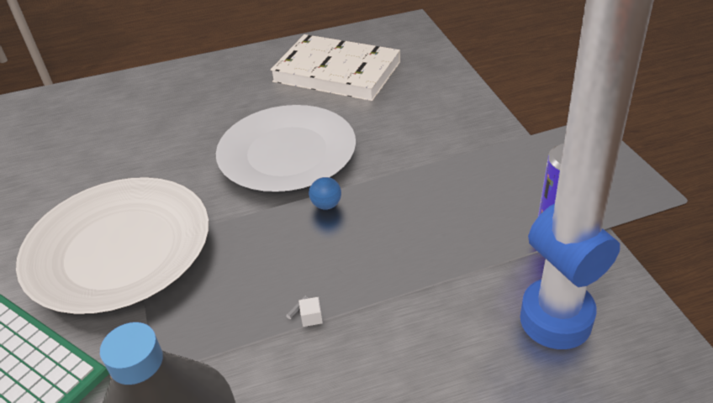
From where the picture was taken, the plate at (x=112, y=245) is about 857 millimeters away.
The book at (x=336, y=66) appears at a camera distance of 1114 millimeters.
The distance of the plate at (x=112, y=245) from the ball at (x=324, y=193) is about 282 millimeters.
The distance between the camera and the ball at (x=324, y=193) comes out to 858 millimeters.
